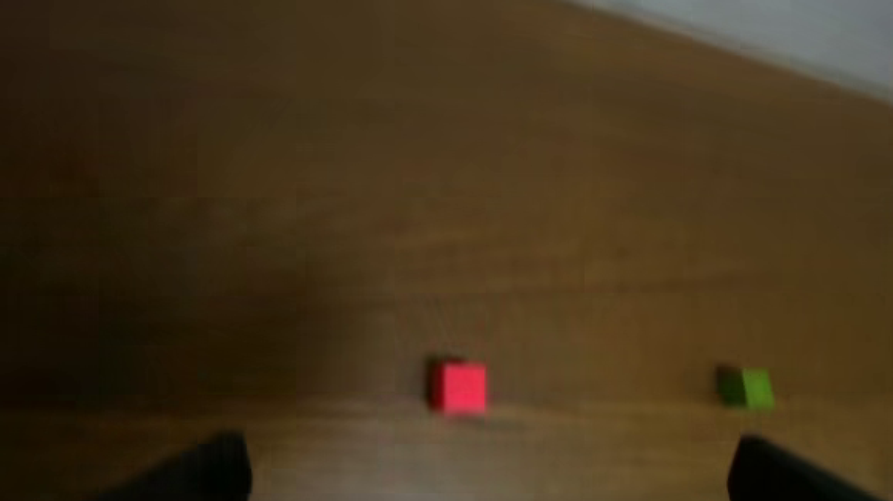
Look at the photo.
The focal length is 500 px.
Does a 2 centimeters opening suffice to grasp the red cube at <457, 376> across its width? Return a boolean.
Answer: false
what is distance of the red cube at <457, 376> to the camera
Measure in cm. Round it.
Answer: 29 centimeters
